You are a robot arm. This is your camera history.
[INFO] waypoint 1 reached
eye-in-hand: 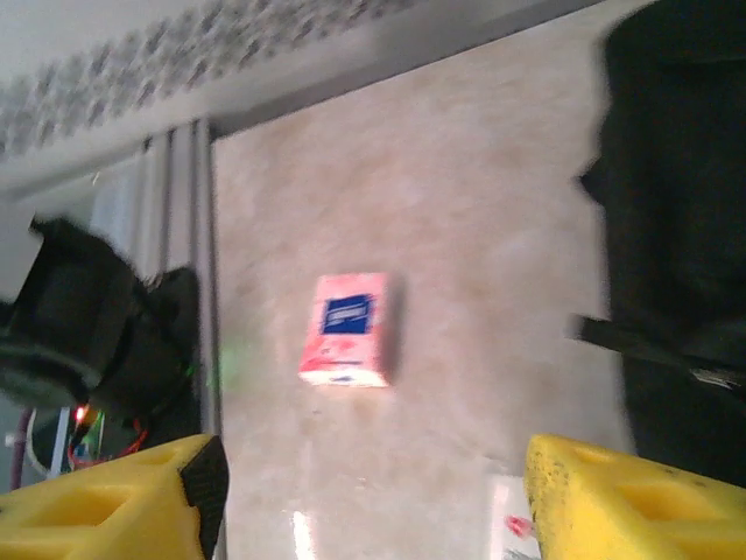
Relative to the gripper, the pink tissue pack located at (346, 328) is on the left.
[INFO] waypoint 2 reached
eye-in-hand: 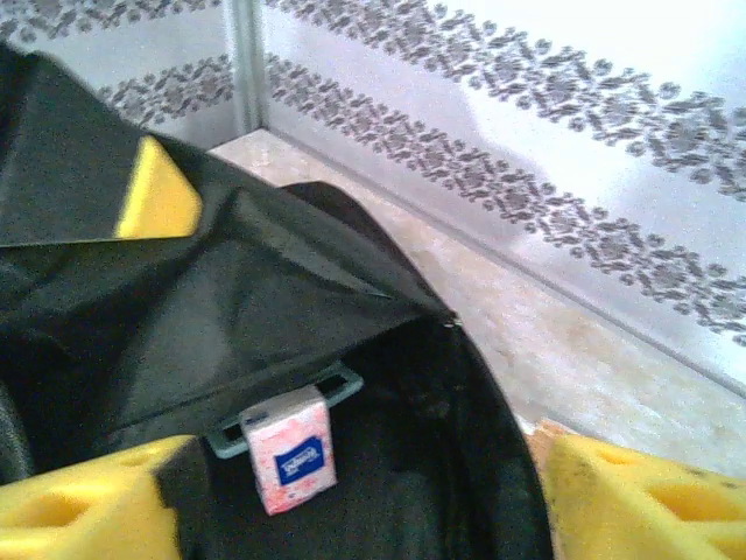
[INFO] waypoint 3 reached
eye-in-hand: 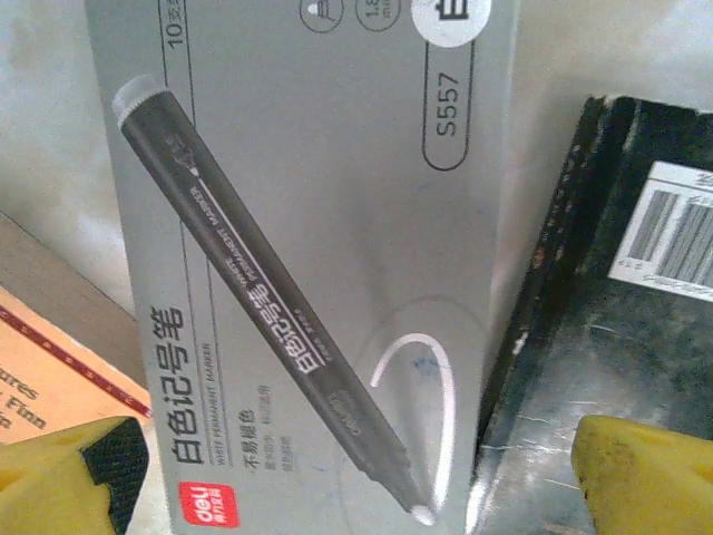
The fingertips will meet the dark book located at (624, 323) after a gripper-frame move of 6.9 cm to the right, 1.1 cm up and 2.6 cm forward.
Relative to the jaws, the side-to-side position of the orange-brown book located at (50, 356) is 9.0 cm to the left.
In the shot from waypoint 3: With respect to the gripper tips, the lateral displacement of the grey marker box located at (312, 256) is 1.0 cm to the left.
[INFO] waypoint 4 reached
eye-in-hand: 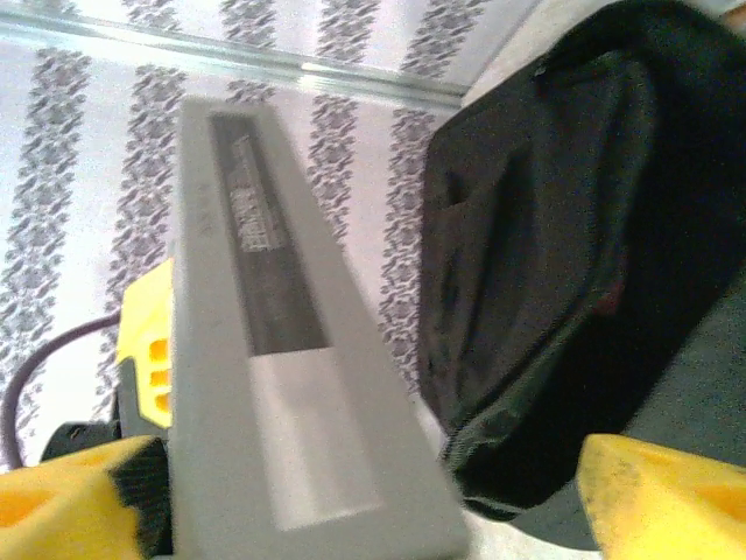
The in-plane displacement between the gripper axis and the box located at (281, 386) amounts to 1.5 cm to the left and 2.6 cm up.
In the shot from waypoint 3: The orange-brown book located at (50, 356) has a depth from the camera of 12.7 cm.
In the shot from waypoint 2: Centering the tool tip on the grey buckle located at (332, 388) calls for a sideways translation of 2.8 cm to the left.
